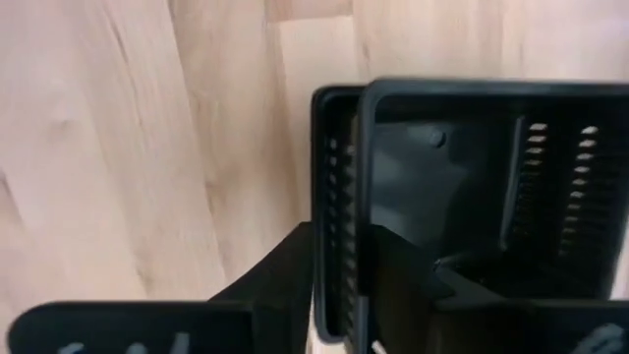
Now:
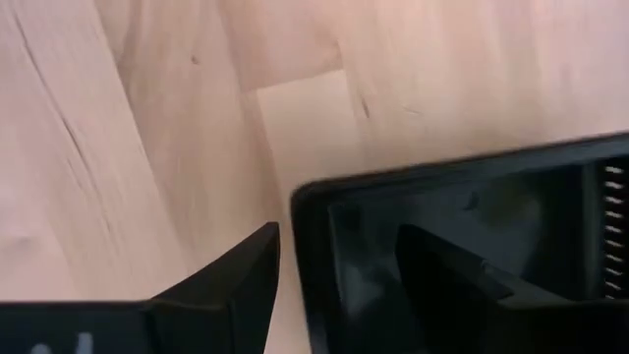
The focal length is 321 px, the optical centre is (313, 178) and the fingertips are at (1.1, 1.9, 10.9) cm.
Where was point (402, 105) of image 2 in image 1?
[394, 54]
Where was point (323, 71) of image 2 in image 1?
[336, 14]
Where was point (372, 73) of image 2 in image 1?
[375, 24]
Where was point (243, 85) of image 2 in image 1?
[269, 15]
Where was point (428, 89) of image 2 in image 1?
[416, 44]
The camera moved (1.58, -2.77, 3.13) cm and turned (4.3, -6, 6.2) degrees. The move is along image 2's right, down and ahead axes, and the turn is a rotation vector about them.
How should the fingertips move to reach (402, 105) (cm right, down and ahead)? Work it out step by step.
Match in image 1: (394, 54)
Lens distortion: small
Corrected for the turn = (394, 54) rotated by (-4.3, 6, -6.2) degrees = (415, 68)
Disparity in y = 68 - 105 = -37 px
Pixels from centre = 68 - 178 = -110 px
Depth = (focal length * move down - pixels from centre * move ahead) / disparity = (321 * (-2.77) - (-110) * 3.13) / (-37) = (-889.17 - (-344.3)) / (-37) = -544.87 / (-37) = 14.7 cm
Right of the camera = (x - centre x) * depth / focal length = (402 - 313) * 14.7 / 321 = 4.1 cm
Down from the camera = (y - centre y) * depth / focal length = (105 - 178) * 14.7 / 321 = -3.3 cm
From the fingertips = (right, down, depth) - fingertips = (4.1, -3.3, 14.7) - (1.1, 1.9, 10.9) = (3.0, -5.2, 3.8) cm
Between the fingers? no
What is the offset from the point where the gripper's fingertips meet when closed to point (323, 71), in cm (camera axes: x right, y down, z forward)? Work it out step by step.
Match in image 1: (336, 14)
Lens distortion: small
Corrected for the turn = (336, 14) rotated by (-4.3, 6, -6.2) degrees = (352, 39)
Disparity in y = 39 - 71 = -32 px
Pixels from centre = 39 - 178 = -139 px
Depth = (focal length * move down - pixels from centre * move ahead) / disparity = (321 * (-2.77) - (-139) * 3.13) / (-32) = (-889.17 - (-435.07)) / (-32) = -454.1 / (-32) = 14.2 cm
Right of the camera = (x - centre x) * depth / focal length = (323 - 313) * 14.2 / 321 = 0.4 cm
Down from the camera = (y - centre y) * depth / focal length = (71 - 178) * 14.2 / 321 = -4.7 cm
From the fingertips = (right, down, depth) - fingertips = (0.4, -4.7, 14.2) - (1.1, 1.9, 10.9) = (-0.7, -6.6, 3.3) cm
Between the fingers? no
